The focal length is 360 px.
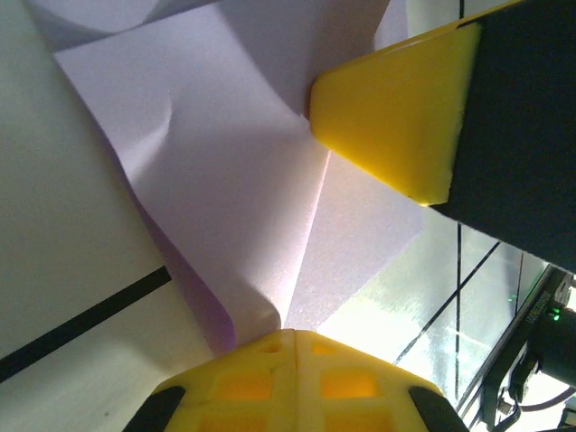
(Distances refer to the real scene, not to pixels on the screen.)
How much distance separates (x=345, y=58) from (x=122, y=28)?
2.30 inches

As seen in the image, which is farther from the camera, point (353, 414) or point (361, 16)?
point (361, 16)

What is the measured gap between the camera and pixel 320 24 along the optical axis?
89 mm

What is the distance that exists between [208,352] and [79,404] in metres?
0.029

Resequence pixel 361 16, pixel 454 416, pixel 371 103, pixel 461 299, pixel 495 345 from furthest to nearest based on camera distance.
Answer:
pixel 495 345, pixel 461 299, pixel 361 16, pixel 371 103, pixel 454 416

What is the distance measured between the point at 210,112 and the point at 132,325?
0.048m

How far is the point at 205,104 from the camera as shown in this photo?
7.4 cm

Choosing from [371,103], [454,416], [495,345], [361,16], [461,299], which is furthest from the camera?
[495,345]

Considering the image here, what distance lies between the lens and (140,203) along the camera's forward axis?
7.0 cm

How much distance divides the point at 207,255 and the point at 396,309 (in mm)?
98

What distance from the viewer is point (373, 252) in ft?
0.422

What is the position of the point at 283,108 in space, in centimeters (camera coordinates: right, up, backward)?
(-0.1, 2.6, -8.8)

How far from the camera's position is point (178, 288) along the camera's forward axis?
8.0 centimetres

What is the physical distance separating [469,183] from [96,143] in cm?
7.0

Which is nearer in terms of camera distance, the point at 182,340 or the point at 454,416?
the point at 454,416

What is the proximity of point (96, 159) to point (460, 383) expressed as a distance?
0.258 metres

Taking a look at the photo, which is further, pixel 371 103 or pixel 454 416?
pixel 371 103

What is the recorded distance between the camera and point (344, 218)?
0.114 m

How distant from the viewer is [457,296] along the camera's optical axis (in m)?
0.195

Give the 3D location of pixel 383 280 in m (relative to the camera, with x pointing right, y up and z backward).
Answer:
(0.037, -0.025, -0.138)

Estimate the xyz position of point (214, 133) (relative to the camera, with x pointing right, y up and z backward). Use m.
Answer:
(-0.016, 0.018, -0.077)

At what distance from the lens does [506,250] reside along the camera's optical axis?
0.235m

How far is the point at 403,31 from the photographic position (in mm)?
112
